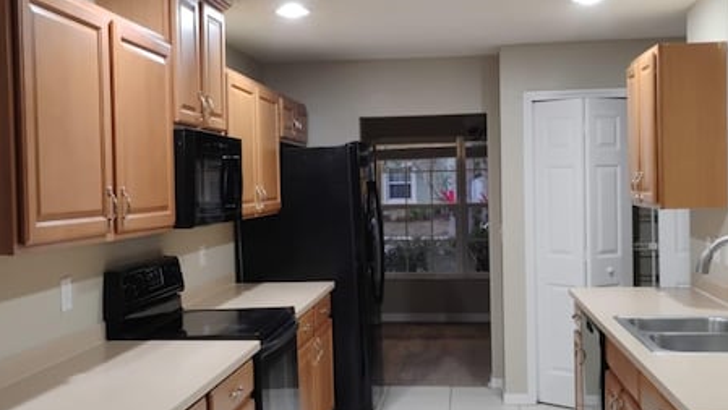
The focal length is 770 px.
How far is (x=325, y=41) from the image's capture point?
15.6 ft

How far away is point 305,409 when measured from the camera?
3.86 m

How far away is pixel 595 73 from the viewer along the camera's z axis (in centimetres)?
500

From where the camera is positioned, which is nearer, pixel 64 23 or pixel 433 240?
pixel 64 23

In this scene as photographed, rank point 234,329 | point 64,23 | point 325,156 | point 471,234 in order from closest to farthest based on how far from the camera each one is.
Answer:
point 64,23
point 234,329
point 325,156
point 471,234

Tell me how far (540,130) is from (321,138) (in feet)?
5.09

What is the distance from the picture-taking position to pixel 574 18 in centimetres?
427

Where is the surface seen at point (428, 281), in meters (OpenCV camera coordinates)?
(0.68, 0.80, 8.13)

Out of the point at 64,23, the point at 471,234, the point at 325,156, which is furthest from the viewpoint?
the point at 471,234

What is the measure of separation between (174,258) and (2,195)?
67.5 inches

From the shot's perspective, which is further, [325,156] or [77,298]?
[325,156]

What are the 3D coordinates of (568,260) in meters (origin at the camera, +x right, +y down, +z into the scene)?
(1.33, 0.36, 5.02)

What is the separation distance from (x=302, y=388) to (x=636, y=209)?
8.47ft

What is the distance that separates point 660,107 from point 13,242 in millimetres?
2778

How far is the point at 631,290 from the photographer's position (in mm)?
4009

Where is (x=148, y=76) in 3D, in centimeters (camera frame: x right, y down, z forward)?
(-75, -44, 267)

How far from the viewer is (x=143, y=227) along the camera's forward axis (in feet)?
8.62

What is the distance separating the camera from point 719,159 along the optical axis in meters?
3.49

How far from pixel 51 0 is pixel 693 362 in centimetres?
220

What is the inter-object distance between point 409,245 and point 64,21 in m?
6.35

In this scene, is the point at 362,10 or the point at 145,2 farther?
the point at 362,10

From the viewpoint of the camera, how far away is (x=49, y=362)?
8.40 feet

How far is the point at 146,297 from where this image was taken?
3.20 m
